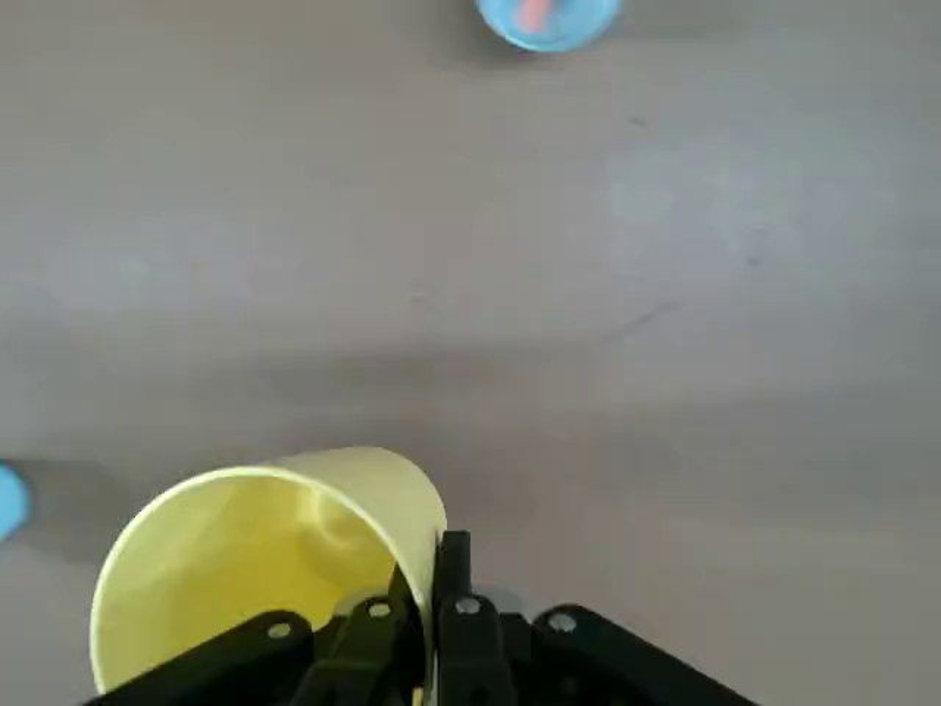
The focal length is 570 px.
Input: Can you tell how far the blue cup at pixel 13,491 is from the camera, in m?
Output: Approximately 0.399 metres
